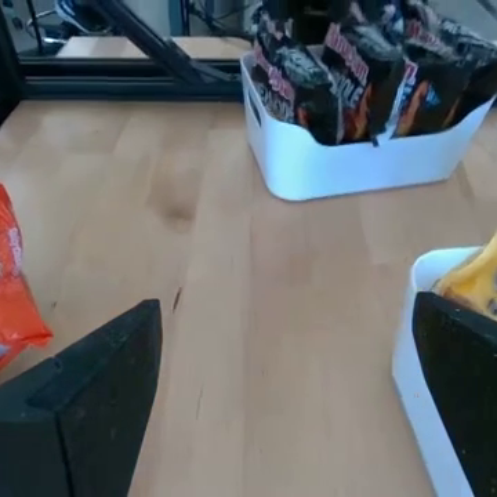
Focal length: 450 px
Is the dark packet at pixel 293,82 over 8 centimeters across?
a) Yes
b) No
b) No

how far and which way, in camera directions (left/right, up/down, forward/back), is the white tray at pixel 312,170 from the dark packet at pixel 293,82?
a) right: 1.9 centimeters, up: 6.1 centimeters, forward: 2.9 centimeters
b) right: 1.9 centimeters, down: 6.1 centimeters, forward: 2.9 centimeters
b) right: 1.9 centimeters, down: 6.1 centimeters, forward: 2.9 centimeters

